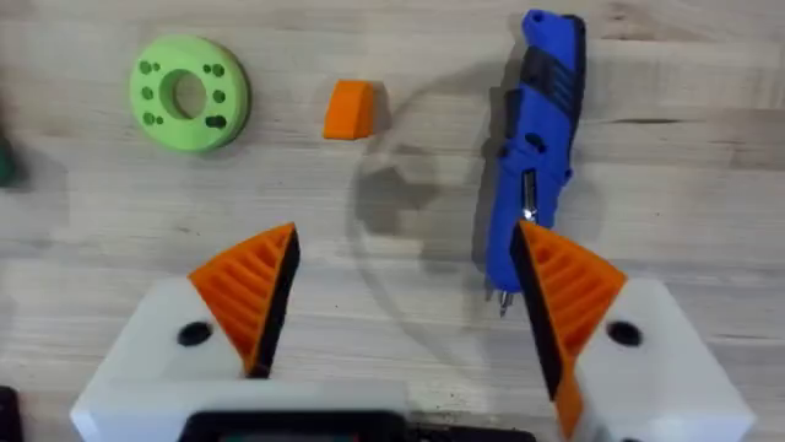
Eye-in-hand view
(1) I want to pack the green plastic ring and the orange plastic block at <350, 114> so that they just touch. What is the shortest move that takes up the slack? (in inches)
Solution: 3.2 in
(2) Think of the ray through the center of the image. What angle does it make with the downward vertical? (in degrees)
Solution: 13 deg
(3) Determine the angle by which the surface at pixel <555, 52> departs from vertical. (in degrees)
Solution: 82 deg
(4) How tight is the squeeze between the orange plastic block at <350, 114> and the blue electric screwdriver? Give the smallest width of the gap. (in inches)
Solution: 3.7 in
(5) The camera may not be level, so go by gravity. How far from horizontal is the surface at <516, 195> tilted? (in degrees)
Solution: 26 deg
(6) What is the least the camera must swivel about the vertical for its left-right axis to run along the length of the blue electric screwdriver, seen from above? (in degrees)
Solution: 84 deg
